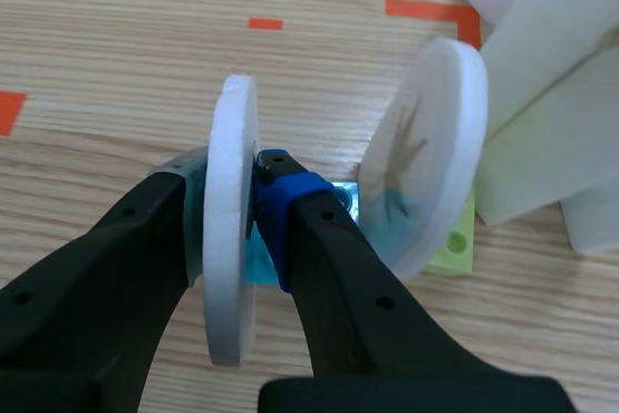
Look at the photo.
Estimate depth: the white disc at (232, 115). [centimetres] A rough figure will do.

Around 9 cm.

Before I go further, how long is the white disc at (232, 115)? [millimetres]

Around 61 mm.

